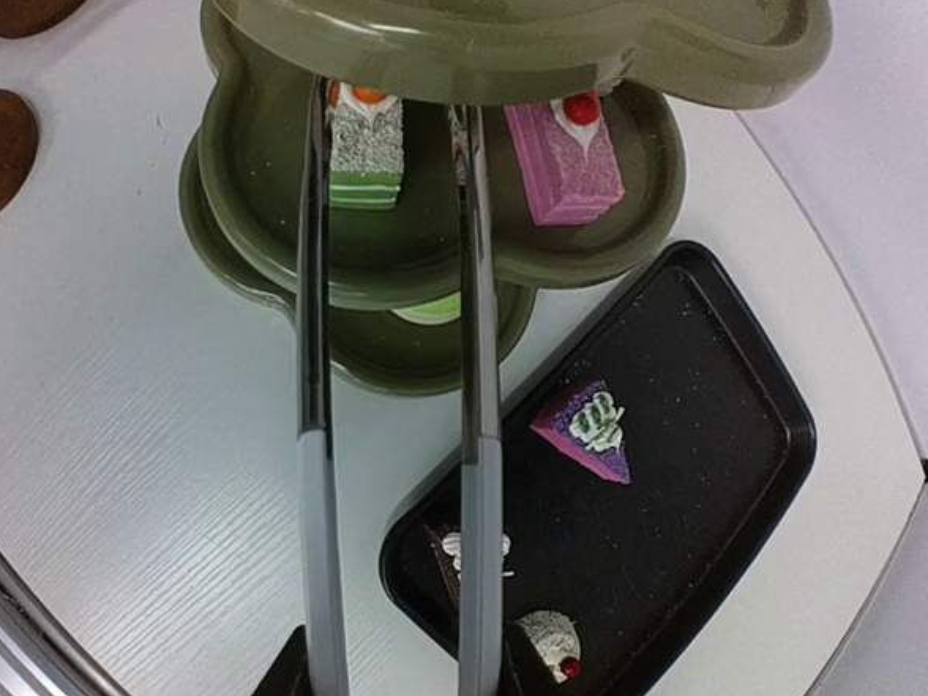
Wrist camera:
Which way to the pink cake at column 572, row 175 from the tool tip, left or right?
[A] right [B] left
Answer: [A]
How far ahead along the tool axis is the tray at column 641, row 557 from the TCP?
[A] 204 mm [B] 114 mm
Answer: [A]
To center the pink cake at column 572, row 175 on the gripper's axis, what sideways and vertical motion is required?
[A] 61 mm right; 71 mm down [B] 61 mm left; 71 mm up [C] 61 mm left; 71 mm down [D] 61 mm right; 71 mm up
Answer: [D]
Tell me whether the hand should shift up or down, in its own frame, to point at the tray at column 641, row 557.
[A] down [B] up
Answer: [A]
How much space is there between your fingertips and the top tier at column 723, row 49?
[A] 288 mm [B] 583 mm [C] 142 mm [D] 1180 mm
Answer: [C]
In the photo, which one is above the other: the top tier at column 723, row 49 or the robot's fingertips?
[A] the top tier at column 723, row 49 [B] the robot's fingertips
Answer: [A]
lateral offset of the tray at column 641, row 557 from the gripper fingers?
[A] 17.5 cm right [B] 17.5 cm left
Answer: [A]
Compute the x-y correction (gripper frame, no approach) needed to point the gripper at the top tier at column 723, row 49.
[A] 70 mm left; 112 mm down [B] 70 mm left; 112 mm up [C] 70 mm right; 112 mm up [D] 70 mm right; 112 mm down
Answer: [C]
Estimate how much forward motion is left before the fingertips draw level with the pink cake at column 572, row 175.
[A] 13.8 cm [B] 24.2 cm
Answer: [A]
